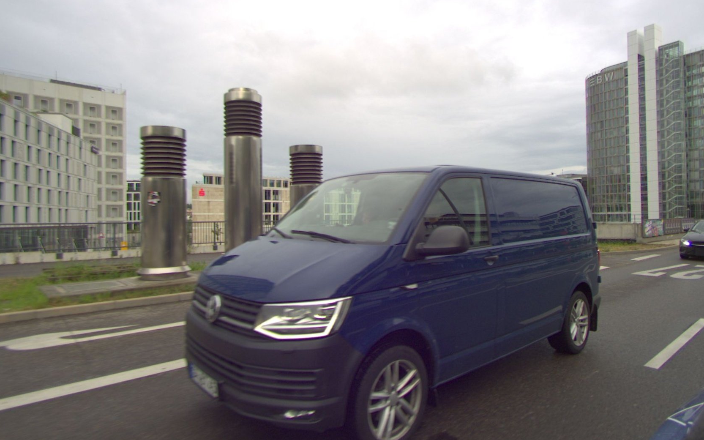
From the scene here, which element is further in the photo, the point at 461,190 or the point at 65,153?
the point at 65,153

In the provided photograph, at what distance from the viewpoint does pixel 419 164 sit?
3.79 meters

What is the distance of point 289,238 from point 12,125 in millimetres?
71179

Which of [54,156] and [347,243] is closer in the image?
[347,243]

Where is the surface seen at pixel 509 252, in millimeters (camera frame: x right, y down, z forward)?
(1355, 270, 3642)

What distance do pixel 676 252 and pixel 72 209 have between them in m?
86.5

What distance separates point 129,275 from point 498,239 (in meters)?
8.88

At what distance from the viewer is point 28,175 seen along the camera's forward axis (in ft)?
198

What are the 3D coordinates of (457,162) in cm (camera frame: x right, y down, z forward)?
(92, -48, 365)

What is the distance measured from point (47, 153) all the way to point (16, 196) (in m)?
11.3

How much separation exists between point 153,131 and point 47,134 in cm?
7495

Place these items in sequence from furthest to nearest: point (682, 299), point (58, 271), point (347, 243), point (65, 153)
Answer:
point (65, 153)
point (58, 271)
point (682, 299)
point (347, 243)

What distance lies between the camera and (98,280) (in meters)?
8.56

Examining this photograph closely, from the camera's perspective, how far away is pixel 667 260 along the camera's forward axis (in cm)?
1367

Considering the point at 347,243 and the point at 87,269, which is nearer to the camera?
the point at 347,243

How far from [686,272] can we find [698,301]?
4.45 meters

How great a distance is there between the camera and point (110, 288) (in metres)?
7.63

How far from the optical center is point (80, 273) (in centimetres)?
940

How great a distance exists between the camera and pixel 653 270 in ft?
37.7

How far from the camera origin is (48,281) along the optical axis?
8830 mm

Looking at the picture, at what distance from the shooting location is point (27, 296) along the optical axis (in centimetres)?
710

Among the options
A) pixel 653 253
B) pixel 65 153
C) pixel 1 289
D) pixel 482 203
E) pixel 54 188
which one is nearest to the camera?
pixel 482 203

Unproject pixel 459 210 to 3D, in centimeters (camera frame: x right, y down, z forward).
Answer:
(100, -9, 389)
